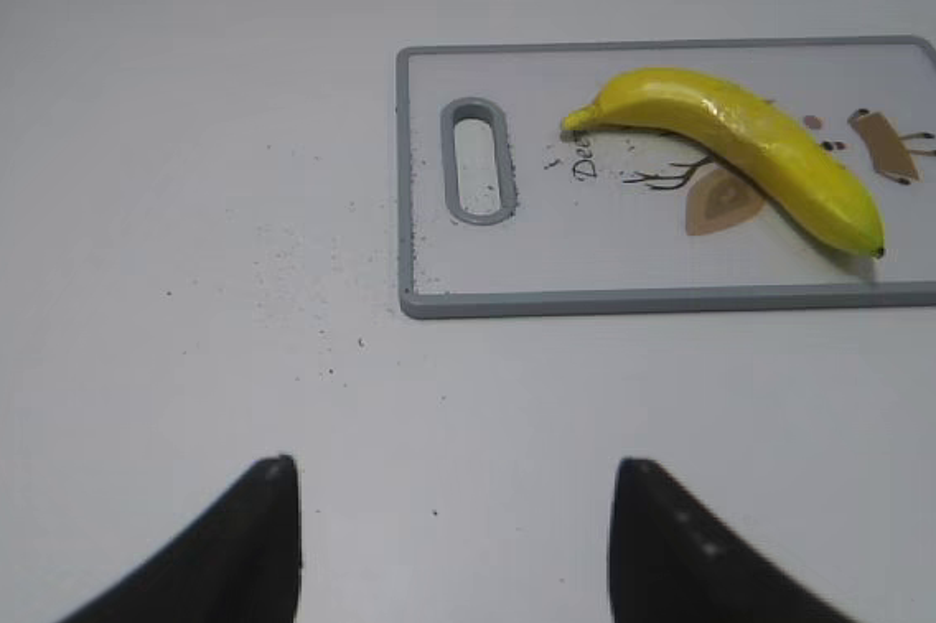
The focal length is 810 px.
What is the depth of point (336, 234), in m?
0.455
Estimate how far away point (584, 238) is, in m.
0.443
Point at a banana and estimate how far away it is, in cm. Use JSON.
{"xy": [706, 109], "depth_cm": 46.1}
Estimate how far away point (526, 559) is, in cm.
33.5
